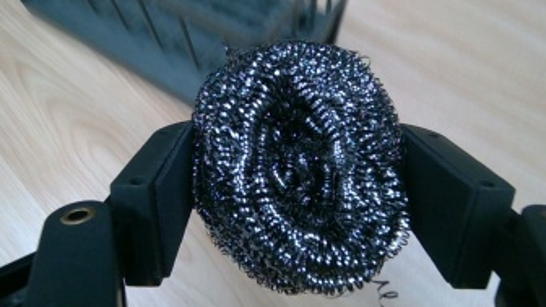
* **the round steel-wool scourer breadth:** 2.0 inches.
